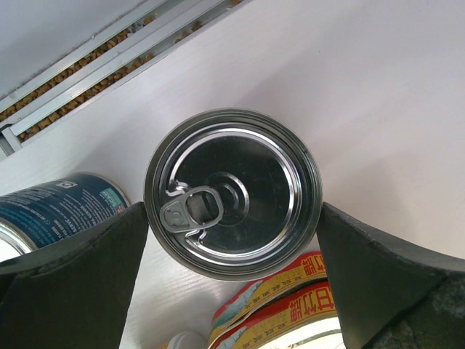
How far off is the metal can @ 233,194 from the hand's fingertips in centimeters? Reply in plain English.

I estimate 1.3cm.

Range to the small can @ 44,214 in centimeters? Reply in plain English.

The depth is 16.9cm.

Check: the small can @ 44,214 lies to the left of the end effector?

Yes

